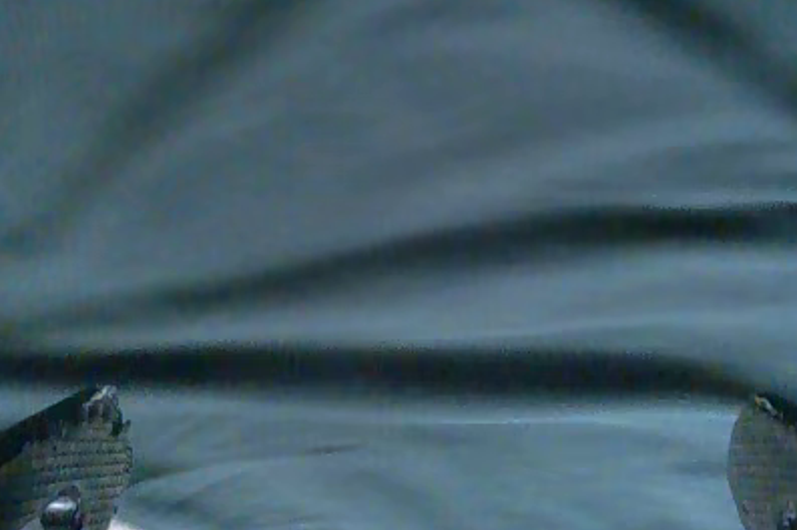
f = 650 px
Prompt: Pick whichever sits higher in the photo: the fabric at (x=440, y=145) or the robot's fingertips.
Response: the fabric at (x=440, y=145)

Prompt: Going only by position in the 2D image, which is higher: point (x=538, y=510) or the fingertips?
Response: the fingertips

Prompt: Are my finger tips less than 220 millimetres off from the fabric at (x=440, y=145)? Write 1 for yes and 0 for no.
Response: 1

